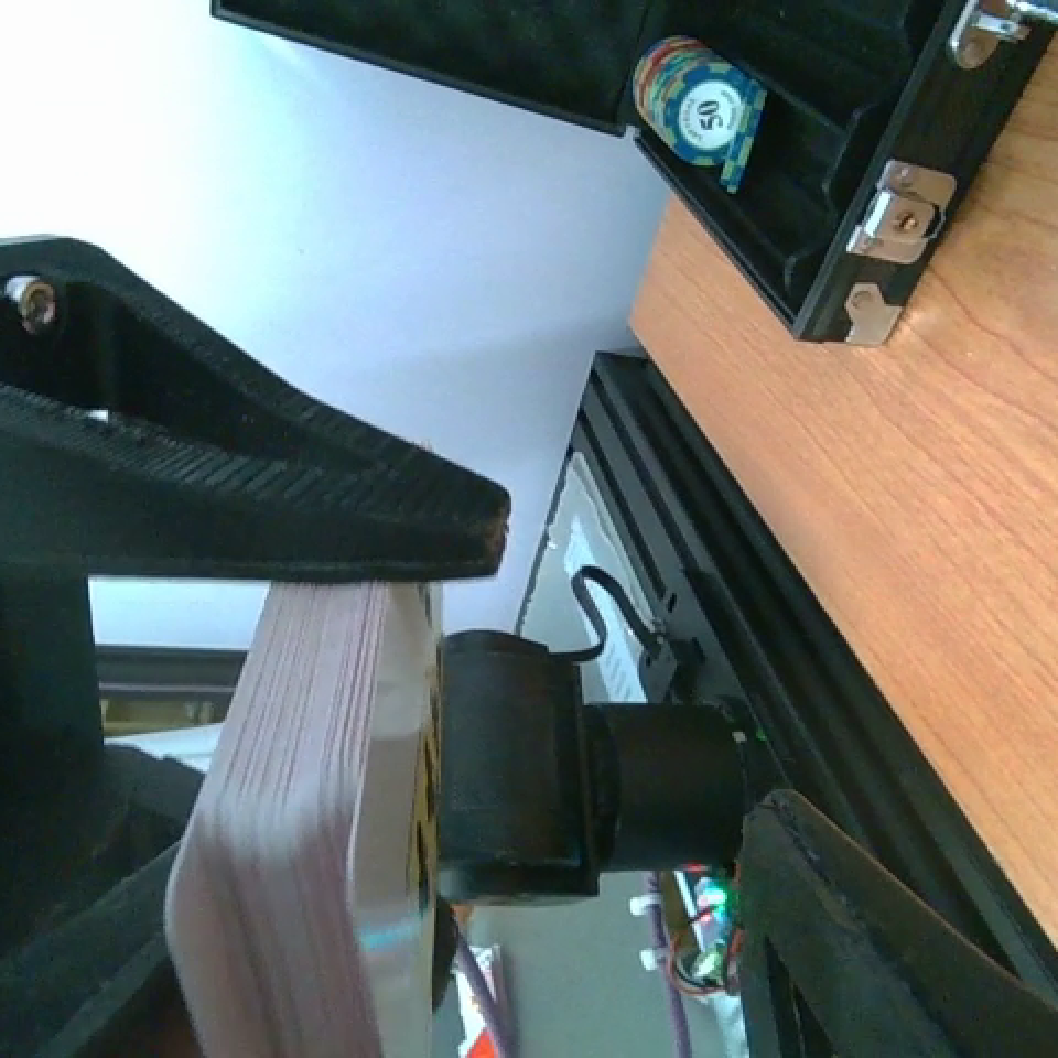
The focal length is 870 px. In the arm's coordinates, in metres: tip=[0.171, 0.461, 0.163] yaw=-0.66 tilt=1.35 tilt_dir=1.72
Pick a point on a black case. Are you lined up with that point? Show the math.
Black case: at (937, 109)
Going straight down, the gripper lands: right of the picture
Offset right in the picture ≈ -0.054 m
Offset up in the picture ≈ 0.180 m
Picture right, in the arm's axes = (cos(yaw), sin(yaw)) = (cos(-0.66), sin(-0.66)) = (0.790, -0.613)
Picture up, in the arm's axes = (-sin(yaw), cos(yaw)) = (0.613, 0.790)
Move = offset right · picture right + offset up · picture up = -0.054 · (0.790, -0.613) + 0.180 · (0.613, 0.790) = (0.068, 0.175) m
Target = tip + move = (0.171, 0.461) + (0.068, 0.175) = (0.239, 0.636) m
Length of the move = √(0.068² + 0.175²) = 0.188 m
Lined up (within 0.02 m)? 0.188 ≥ 0.02, so no
